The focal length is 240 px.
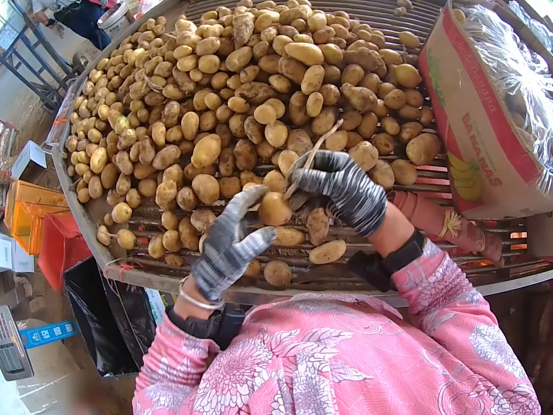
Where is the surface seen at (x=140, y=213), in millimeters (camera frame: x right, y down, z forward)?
(-334, 13, 530)

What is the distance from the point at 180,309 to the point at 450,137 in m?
0.530

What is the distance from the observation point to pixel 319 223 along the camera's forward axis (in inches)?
16.84

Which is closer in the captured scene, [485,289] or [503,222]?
[485,289]

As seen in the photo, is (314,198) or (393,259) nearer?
(393,259)

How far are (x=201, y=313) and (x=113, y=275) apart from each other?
0.346 meters

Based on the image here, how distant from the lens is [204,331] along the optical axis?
0.889ft

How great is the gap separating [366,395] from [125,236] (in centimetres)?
55.3

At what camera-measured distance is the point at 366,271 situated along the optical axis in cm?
30.1

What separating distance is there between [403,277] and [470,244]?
0.259 m

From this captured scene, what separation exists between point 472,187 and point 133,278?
70.2 centimetres

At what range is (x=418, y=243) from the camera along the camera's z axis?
26.0 centimetres

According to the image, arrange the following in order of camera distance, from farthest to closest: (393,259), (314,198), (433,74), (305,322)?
(433,74)
(314,198)
(393,259)
(305,322)

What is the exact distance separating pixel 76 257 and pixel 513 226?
149.1 centimetres

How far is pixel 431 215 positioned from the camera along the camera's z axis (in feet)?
1.318

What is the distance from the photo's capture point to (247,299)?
18.58 inches

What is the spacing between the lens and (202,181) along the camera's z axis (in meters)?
0.441

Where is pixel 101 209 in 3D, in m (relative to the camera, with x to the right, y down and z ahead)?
(-0.490, 0.006, 0.550)

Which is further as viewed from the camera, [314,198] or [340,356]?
[314,198]

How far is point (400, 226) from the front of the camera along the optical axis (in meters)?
0.262

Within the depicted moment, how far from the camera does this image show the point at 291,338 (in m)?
0.227

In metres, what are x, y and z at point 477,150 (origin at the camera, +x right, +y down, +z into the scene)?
(0.327, -0.095, 0.289)

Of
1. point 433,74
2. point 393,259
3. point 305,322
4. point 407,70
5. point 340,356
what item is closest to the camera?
point 340,356
